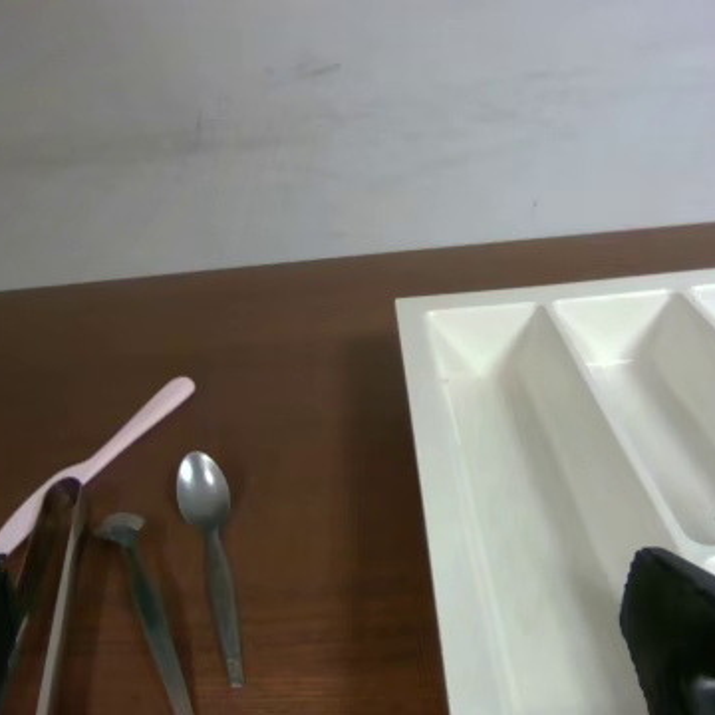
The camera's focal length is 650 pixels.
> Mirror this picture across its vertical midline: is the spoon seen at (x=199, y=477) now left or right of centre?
right
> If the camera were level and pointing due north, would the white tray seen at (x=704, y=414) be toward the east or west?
east
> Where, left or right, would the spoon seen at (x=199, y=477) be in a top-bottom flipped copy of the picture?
left
